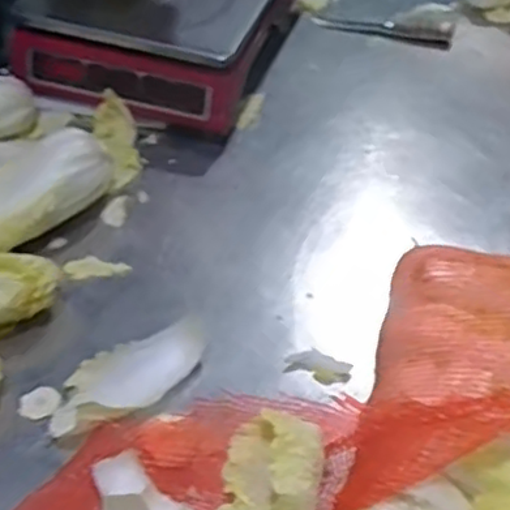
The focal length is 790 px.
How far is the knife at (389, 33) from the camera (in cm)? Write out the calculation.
Opposite edges: (310, 19), (451, 41)
True size parallel to the image plane ~ 20.0 cm
Apparent size = sqrt((451 - 310)**2 + (41 - 19)**2) = 143 px
Depth = focal length * true size / apparent size = 790 * 20.0 / 143 = 110.5 cm
